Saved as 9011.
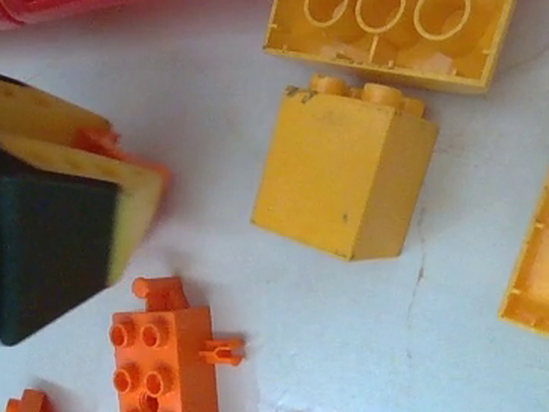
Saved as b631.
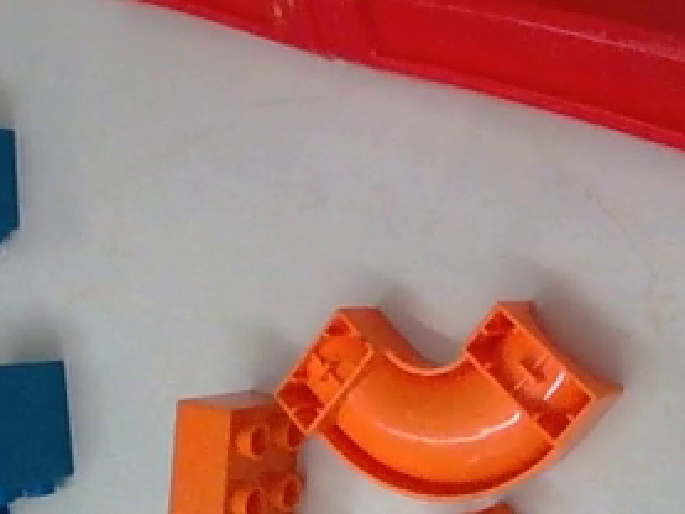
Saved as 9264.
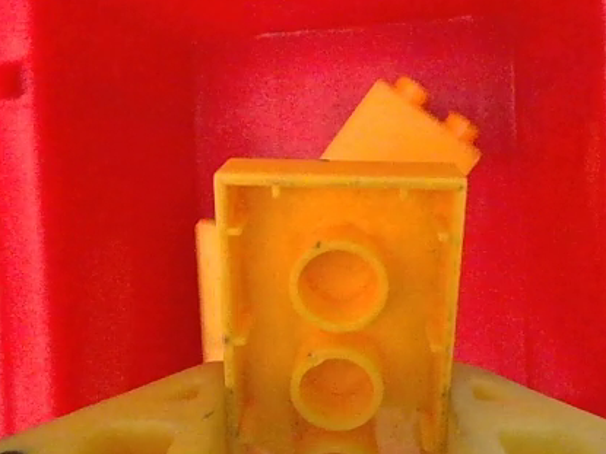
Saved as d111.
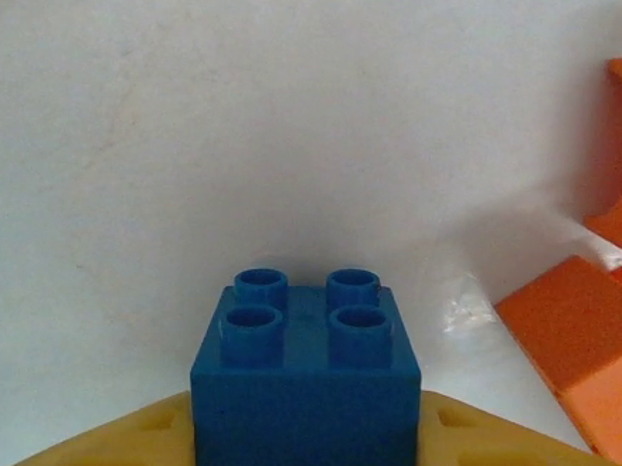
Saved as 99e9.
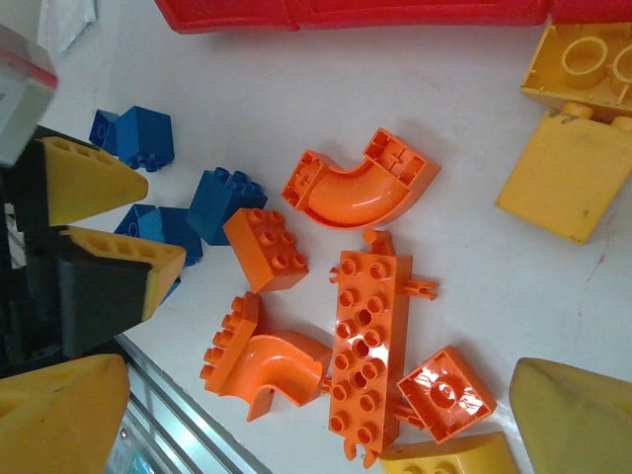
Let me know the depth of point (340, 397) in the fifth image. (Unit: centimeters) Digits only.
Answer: 19.8
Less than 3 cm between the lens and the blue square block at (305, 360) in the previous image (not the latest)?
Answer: No.
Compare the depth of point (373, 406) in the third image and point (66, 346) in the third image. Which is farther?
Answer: point (66, 346) in the third image
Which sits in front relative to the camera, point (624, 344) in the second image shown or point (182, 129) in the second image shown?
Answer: point (624, 344) in the second image shown
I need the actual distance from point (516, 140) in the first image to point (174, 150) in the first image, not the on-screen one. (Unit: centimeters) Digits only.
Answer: 11.8
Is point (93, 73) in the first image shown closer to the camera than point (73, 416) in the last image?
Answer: No.
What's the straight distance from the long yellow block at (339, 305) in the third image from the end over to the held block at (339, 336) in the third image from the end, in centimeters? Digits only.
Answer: 0.5
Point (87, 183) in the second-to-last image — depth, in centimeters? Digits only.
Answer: 10.6
